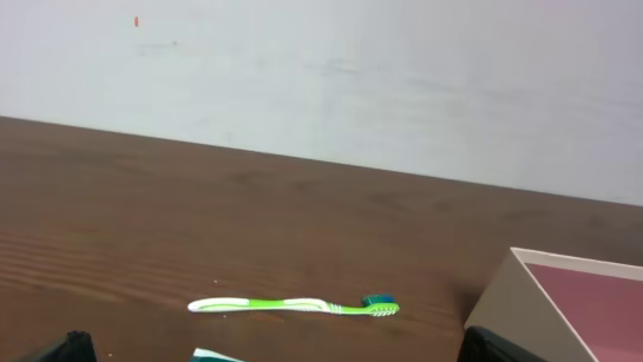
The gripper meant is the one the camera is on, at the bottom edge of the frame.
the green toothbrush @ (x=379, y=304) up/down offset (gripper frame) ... down by 16 cm
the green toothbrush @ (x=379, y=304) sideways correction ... right by 10 cm
